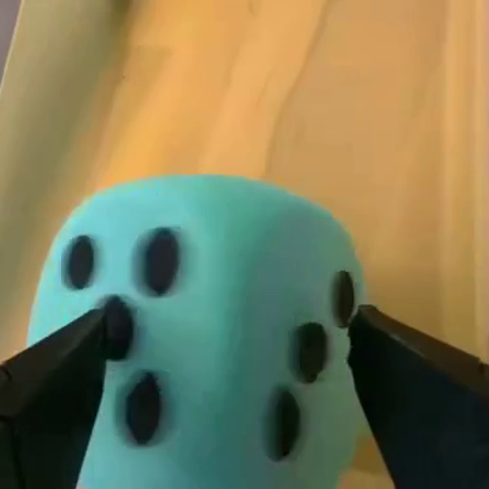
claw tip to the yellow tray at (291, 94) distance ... 13.4 cm
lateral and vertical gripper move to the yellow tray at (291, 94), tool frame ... Right 3.8 cm, up 5.3 cm
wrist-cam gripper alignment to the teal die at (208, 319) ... Left 0.5 cm, up 1.0 cm
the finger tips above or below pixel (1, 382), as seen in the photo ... Above
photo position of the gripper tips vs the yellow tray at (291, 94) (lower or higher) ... Lower
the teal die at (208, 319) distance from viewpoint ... 9.2 cm
